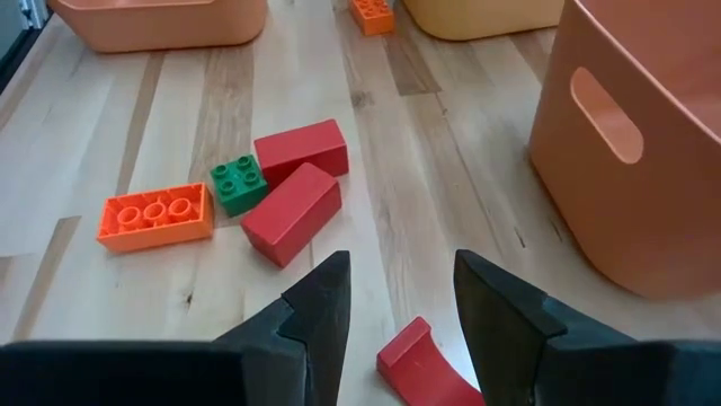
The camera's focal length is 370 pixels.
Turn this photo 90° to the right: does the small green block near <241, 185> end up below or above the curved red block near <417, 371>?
Above.
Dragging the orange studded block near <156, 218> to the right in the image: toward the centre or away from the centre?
Toward the centre.
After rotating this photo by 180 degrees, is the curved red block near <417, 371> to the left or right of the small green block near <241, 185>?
Left.
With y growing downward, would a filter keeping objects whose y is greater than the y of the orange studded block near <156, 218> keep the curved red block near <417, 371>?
Yes.
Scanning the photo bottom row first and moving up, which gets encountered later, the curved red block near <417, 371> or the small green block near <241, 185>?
The small green block.
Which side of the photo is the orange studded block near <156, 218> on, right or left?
Left.
